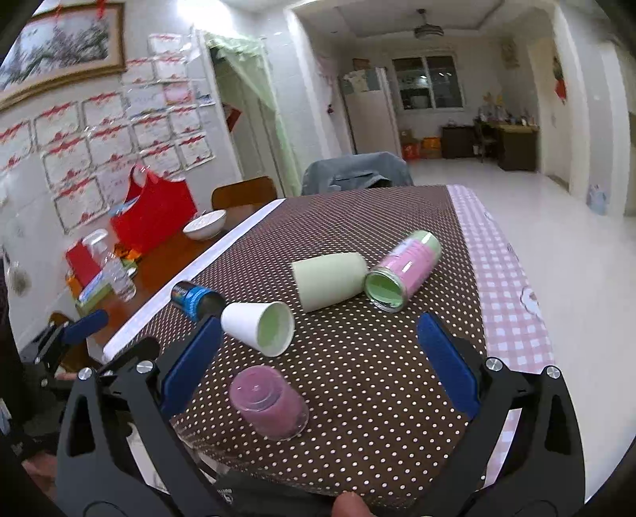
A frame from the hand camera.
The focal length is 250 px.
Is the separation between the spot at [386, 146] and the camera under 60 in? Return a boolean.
false

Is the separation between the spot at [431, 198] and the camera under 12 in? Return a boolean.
false

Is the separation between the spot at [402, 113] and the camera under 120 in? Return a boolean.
false

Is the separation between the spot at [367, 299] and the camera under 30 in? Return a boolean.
true

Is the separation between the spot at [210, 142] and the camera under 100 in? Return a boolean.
true

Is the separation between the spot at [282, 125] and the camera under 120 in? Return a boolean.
true

